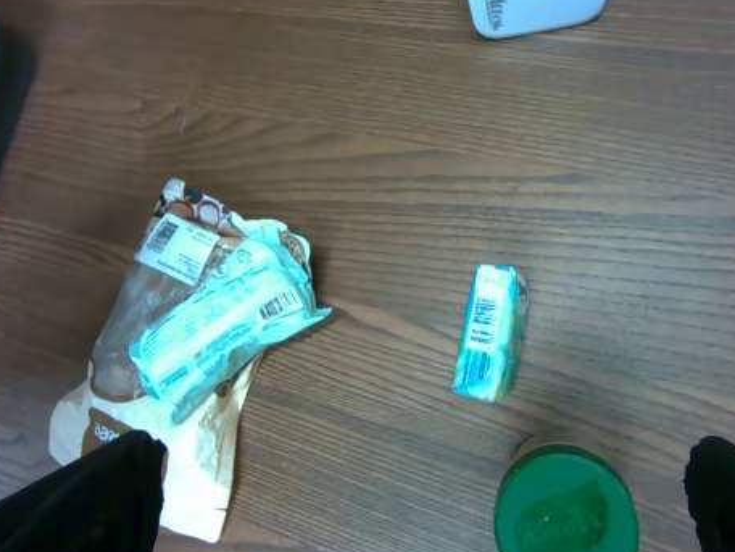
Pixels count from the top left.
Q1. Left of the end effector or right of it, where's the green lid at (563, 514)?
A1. Right

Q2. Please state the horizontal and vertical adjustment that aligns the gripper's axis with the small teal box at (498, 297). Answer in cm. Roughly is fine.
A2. Right: 3 cm, down: 6 cm

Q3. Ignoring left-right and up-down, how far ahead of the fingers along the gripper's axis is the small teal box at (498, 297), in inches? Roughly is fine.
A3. 7 in

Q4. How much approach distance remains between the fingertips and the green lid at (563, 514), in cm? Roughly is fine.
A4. 10 cm

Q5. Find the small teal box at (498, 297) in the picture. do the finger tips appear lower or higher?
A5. Lower

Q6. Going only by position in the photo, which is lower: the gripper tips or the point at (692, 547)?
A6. The point at (692, 547)

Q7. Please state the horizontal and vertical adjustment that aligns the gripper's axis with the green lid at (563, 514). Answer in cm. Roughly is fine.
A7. Right: 6 cm, down: 13 cm

